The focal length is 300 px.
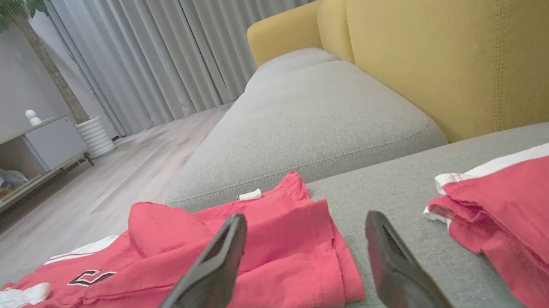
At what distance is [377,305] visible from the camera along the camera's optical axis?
15.9cm

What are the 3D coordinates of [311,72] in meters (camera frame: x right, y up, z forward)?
(0.151, 0.322, 1.223)

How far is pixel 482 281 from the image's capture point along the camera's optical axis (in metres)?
0.151

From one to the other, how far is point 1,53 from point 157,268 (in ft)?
11.575

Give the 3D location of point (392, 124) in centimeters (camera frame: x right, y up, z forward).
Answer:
(20.7, 5.2, 51.4)

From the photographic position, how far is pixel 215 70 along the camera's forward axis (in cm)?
359.4

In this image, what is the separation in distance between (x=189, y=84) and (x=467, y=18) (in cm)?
349.9

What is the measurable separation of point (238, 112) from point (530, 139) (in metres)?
0.772

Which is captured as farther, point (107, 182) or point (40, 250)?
point (107, 182)

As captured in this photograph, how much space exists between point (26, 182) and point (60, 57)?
174.8 centimetres

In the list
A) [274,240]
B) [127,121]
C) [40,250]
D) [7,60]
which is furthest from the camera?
[127,121]

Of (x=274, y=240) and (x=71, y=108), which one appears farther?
(x=71, y=108)

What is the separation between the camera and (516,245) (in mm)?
133

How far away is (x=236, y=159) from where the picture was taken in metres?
0.580

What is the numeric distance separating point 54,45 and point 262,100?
348.7cm

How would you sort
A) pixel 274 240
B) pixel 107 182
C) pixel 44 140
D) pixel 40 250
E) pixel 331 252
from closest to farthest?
pixel 331 252 → pixel 274 240 → pixel 40 250 → pixel 107 182 → pixel 44 140

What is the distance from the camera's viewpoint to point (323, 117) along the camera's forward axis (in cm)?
60.9

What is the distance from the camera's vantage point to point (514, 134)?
1.059ft

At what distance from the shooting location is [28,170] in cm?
239.4

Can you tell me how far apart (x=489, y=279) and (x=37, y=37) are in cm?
371.8

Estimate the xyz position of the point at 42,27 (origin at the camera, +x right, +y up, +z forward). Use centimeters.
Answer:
(-235.5, 128.0, 333.2)

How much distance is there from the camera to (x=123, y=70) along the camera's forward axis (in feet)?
11.930

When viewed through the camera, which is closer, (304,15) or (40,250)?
(40,250)
